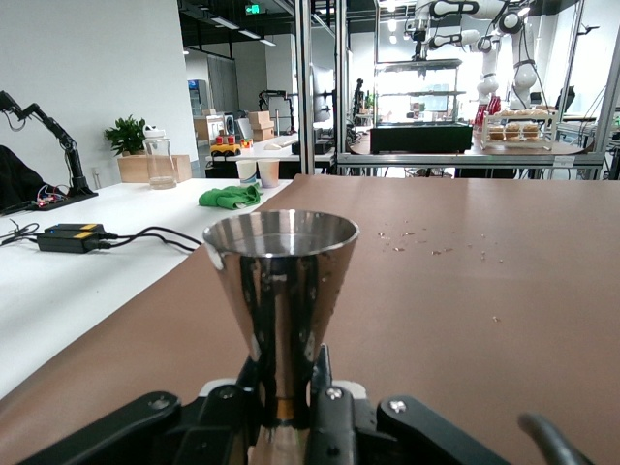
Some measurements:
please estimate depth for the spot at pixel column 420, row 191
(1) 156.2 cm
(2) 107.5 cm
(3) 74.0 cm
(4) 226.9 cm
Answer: 2
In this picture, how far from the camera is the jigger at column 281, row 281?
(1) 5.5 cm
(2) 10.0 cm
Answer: 2
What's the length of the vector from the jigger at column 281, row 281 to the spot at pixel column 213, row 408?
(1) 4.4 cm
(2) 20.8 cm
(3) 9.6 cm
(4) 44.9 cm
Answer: 1
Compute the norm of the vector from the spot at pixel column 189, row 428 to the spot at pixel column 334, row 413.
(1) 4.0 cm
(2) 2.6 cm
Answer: 1
